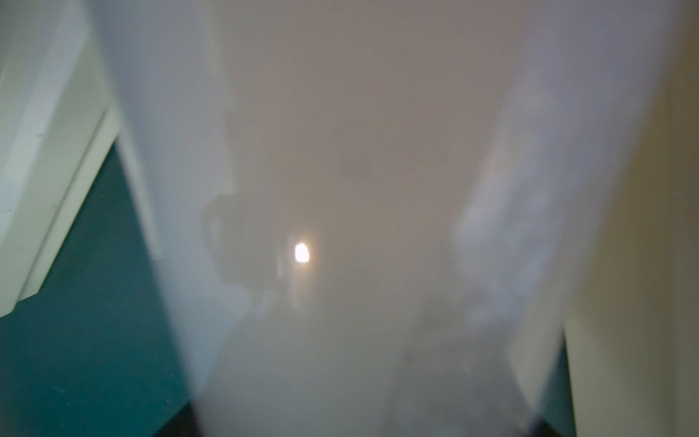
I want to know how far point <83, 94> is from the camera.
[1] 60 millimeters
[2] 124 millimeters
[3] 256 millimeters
[2] 124 millimeters
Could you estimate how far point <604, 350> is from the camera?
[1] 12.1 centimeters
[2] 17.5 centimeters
[1] 12.1 centimeters
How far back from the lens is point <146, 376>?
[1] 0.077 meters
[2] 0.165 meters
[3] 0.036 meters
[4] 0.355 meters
[2] 0.165 meters
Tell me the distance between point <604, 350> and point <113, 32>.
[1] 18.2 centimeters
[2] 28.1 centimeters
[2] 28.1 centimeters
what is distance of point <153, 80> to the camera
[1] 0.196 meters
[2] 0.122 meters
[2] 0.122 meters
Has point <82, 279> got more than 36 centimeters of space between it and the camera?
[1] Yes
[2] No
[2] No
